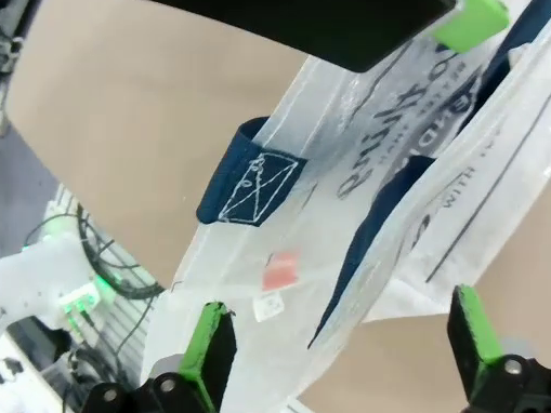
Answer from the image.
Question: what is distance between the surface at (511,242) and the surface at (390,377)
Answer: 19.5cm

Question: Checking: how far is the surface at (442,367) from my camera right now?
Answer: 37.2cm

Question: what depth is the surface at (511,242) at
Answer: 33.2cm

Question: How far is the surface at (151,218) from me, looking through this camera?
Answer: 44.8cm

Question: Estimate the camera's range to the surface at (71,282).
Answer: 66.6cm

